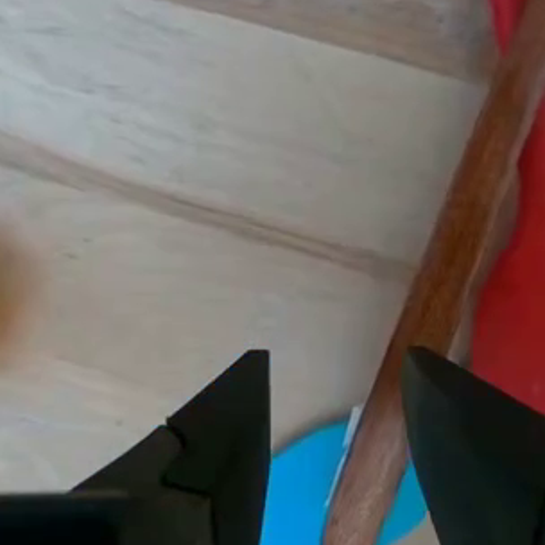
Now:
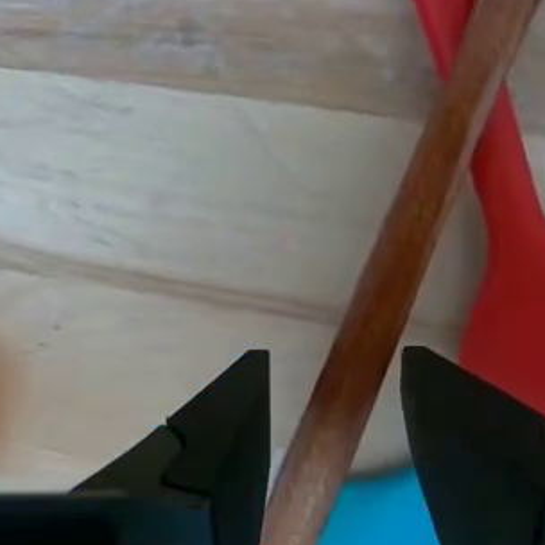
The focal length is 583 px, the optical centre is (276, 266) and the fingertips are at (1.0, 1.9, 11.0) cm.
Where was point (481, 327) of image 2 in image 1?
[501, 294]
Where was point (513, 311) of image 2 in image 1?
[536, 272]
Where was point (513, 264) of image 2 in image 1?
[543, 228]
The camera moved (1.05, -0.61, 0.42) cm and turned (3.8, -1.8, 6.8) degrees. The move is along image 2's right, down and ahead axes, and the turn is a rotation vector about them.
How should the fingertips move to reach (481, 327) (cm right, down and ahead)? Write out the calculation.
Match in image 1: (501, 294)
Lens distortion: small
Corrected for the turn = (501, 294) rotated by (-3.8, 1.8, -6.8) degrees = (527, 305)
Parallax in x = 527 - 481 = 46 px
Pixels from centre = 527 - 276 = 251 px
Depth = (focal length * move right - pixels from centre * move ahead) / parallax = (583 * 1.05 - 251 * 0.42) / 46 = (612.15 - 105.42) / 46 = 506.73 / 46 = 11.0 cm
Right of the camera = (x - centre x) * depth / focal length = (481 - 276) * 11.0 / 583 = 3.9 cm
Down from the camera = (y - centre y) * depth / focal length = (327 - 266) * 11.0 / 583 = 1.2 cm
From the fingertips = (right, down, depth) - fingertips = (3.9, 1.2, 11.0) - (1.0, 1.9, 11.0) = (2.9, -0.7, 0.0) cm
If I closed now, would that point be between the fingertips? maybe
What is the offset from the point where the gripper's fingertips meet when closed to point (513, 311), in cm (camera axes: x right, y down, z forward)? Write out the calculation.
Match in image 1: (536, 272)
Lens distortion: small
Corrected for the turn = (536, 272) rotated by (-3.8, 1.8, -6.8) degrees = (560, 279)
Parallax in x = 560 - 513 = 47 px
Pixels from centre = 560 - 276 = 284 px
Depth = (focal length * move right - pixels from centre * move ahead) / parallax = (583 * 1.05 - 284 * 0.42) / 47 = (612.15 - 119.28) / 47 = 492.87 / 47 = 10.5 cm
Right of the camera = (x - centre x) * depth / focal length = (513 - 276) * 10.5 / 583 = 4.3 cm
Down from the camera = (y - centre y) * depth / focal length = (311 - 266) * 10.5 / 583 = 0.8 cm
From the fingertips = (right, down, depth) - fingertips = (4.3, 0.8, 10.5) - (1.0, 1.9, 11.0) = (3.3, -1.1, -0.5) cm
If I closed now, would that point be between the fingertips? maybe
